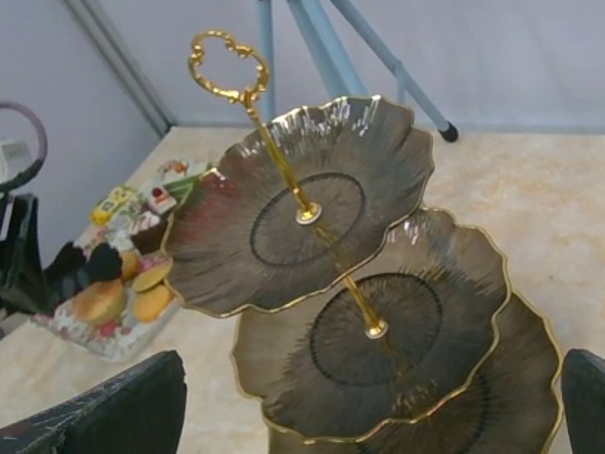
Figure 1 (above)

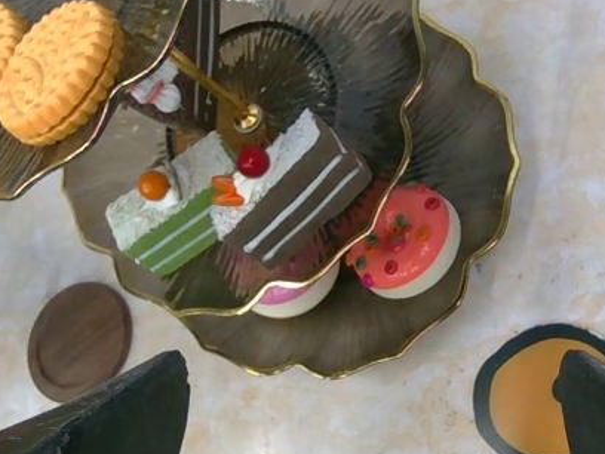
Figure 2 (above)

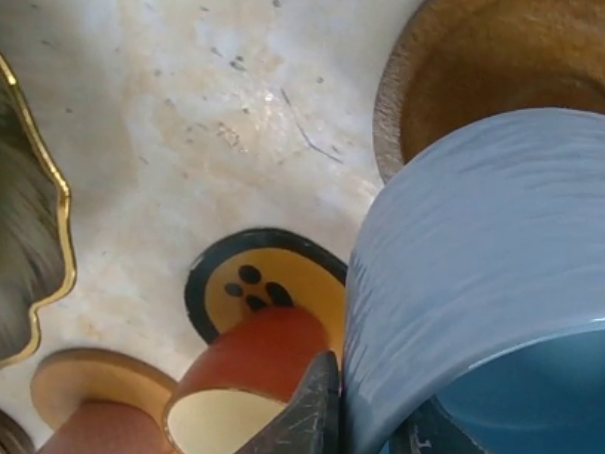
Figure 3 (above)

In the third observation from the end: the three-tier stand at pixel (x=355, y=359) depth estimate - 44.5 cm
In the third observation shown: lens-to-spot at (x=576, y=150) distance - 11.6 cm
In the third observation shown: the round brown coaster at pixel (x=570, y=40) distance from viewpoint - 17.0 cm
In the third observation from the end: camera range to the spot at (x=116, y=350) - 74.0 cm
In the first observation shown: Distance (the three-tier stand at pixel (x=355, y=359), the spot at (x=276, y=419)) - 7.0 cm
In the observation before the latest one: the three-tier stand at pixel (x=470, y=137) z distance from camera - 38.2 cm
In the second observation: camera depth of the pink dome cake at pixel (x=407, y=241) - 35.7 cm
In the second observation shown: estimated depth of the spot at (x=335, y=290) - 39.8 cm
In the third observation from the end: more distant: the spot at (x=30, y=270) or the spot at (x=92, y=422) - The spot at (x=30, y=270)
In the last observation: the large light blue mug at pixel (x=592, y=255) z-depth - 9.1 cm
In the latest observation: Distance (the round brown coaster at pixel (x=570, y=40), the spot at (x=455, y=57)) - 3.1 cm
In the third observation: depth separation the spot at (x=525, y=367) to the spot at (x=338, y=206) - 7.3 cm
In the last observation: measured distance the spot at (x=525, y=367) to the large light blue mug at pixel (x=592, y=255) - 7.7 cm
